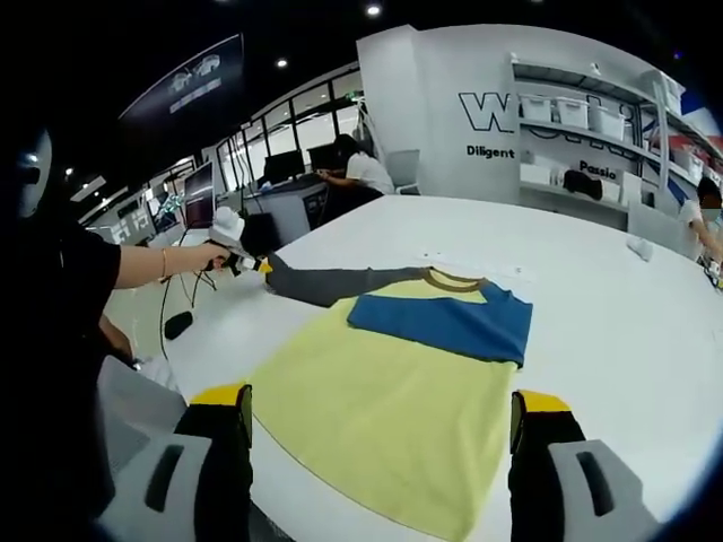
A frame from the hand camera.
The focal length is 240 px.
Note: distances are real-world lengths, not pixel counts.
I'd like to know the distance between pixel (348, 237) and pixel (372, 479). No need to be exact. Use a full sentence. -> Taking depth into account, pixel (348, 237) and pixel (372, 479) are 0.7 m apart.
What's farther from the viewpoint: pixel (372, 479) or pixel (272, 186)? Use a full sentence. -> Checking pixel (372, 479) against pixel (272, 186), the farther from the camera turns out to be pixel (272, 186).
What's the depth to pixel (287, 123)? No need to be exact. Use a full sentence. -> The z-distance from the camera to pixel (287, 123) is 3.6 m.
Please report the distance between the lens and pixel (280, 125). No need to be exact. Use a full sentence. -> From the look of it, pixel (280, 125) is 3.7 m from the camera.
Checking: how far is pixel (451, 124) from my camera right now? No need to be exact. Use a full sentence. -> Pixel (451, 124) appears at a camera distance of 2.1 m.
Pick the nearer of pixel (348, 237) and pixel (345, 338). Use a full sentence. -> In this photo, of pixel (348, 237) and pixel (345, 338), the one closer to the camera is pixel (345, 338).
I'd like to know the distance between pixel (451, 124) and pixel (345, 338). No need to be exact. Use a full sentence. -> The 3D distance between pixel (451, 124) and pixel (345, 338) comes to 2.6 m.
